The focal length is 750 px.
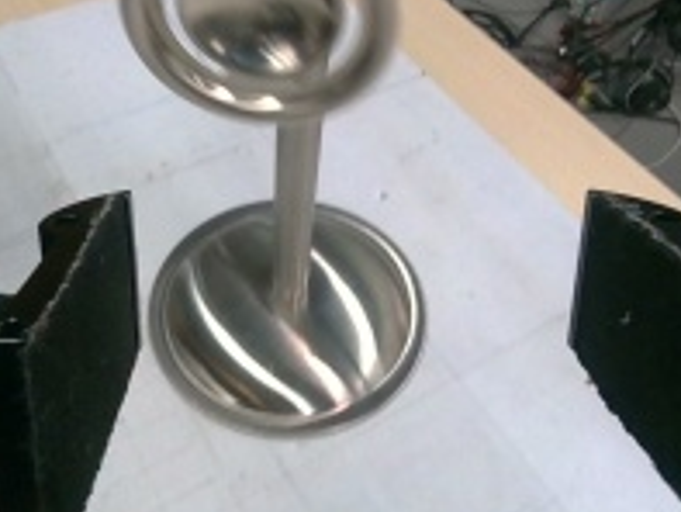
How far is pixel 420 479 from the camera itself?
356mm

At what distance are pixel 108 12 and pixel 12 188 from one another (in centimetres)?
18.4

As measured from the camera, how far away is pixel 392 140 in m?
0.492

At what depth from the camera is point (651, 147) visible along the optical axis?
1.487 m

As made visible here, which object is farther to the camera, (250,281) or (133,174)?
(133,174)

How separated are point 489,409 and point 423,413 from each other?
3.3 cm

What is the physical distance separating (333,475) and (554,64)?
4.690 ft

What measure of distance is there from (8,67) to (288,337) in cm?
29.3

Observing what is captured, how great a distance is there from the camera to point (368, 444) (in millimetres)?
363

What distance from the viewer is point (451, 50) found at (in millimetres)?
578

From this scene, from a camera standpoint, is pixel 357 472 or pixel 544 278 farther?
pixel 544 278

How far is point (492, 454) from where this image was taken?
36.6 centimetres

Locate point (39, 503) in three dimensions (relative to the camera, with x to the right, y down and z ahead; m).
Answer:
(-0.029, 0.024, 0.071)

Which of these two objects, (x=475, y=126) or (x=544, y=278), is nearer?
(x=544, y=278)

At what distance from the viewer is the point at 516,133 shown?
52.3cm

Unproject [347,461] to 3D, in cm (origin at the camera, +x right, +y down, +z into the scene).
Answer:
(0.2, 9.6, 35.7)

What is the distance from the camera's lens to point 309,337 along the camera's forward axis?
38.9 centimetres
